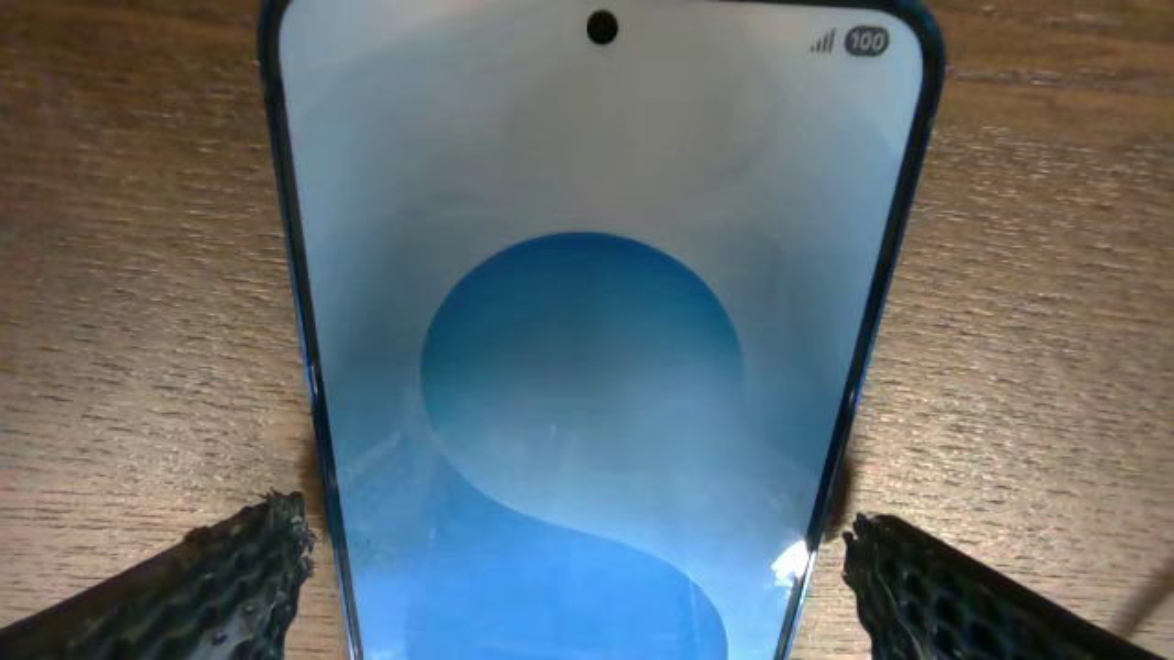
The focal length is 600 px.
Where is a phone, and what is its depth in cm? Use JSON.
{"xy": [597, 180], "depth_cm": 7.3}
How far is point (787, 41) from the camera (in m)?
0.069
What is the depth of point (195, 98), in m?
0.075
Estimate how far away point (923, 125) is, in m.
0.075
